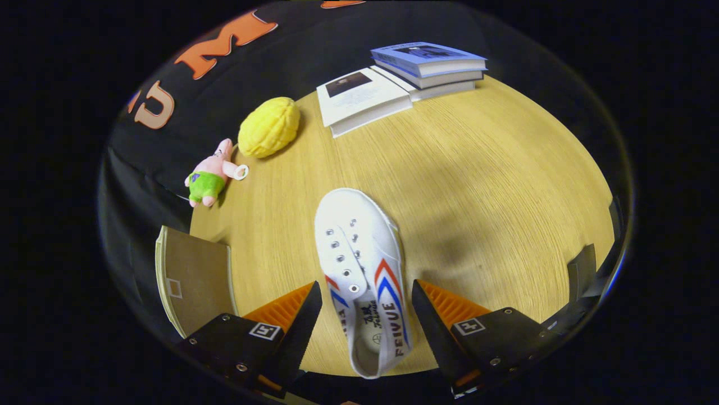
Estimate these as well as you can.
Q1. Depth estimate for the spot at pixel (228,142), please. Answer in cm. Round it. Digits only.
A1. 50

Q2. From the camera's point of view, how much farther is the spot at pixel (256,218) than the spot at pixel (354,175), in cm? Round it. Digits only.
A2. 6

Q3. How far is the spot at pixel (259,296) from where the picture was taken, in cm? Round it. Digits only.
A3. 27

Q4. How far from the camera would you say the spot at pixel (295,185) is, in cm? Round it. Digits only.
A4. 32

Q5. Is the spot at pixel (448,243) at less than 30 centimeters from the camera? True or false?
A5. True

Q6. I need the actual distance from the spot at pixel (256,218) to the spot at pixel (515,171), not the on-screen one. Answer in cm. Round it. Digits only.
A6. 46

